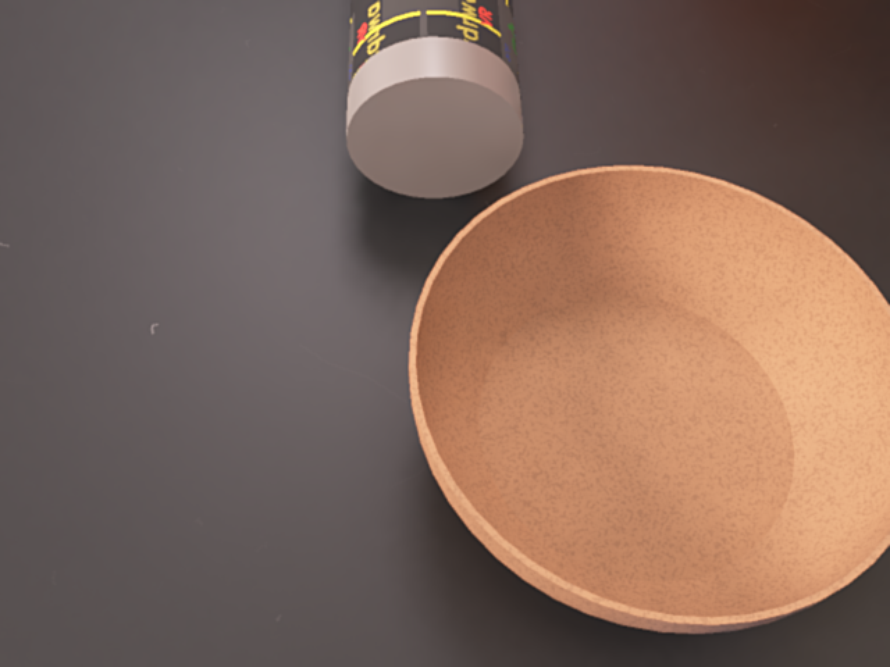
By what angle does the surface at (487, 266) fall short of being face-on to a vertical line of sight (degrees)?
63
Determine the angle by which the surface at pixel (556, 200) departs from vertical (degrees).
9
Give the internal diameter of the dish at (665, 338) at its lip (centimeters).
12
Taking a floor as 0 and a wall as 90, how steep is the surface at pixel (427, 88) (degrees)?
90
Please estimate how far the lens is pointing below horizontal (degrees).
58
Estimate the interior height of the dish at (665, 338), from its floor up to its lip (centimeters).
3
